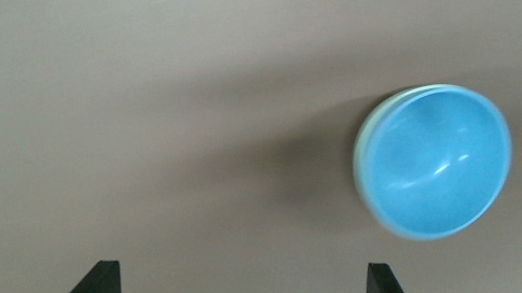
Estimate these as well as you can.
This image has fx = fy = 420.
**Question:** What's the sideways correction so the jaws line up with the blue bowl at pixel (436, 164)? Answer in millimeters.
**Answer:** Right 176 mm

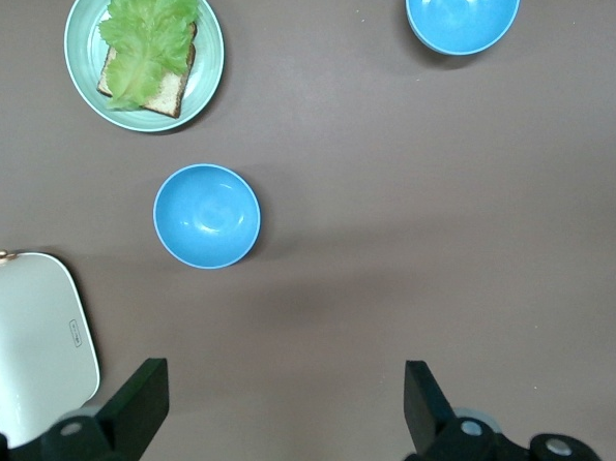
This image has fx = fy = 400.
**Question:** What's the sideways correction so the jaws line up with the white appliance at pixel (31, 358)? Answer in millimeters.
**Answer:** Left 317 mm

